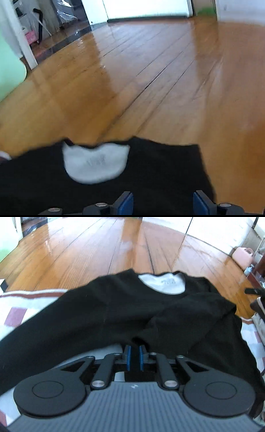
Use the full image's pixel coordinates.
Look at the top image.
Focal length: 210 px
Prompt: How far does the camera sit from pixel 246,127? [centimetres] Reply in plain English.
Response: In this image, the depth of pixel 246,127 is roughly 35 cm.

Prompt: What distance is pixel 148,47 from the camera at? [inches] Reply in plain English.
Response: Measured from the camera, pixel 148,47 is 33 in away.

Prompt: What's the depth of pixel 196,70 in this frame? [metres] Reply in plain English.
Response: From where the picture was taken, pixel 196,70 is about 0.58 m away.

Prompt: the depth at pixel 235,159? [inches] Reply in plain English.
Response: Pixel 235,159 sits 12 in from the camera.

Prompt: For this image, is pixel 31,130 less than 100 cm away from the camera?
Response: Yes.

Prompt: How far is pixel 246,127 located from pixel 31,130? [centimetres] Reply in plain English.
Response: From pixel 246,127 to pixel 31,130 it is 54 cm.

